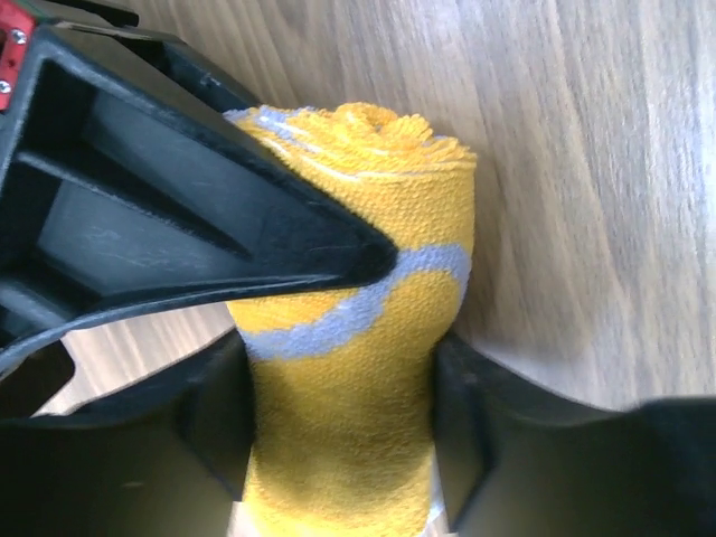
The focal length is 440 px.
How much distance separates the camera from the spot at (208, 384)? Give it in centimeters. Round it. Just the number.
9
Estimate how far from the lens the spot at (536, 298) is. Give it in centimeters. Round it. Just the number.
13
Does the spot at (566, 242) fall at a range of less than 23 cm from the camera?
yes
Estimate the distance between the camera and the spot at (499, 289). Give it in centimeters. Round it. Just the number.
14
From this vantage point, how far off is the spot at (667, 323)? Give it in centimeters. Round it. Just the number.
12
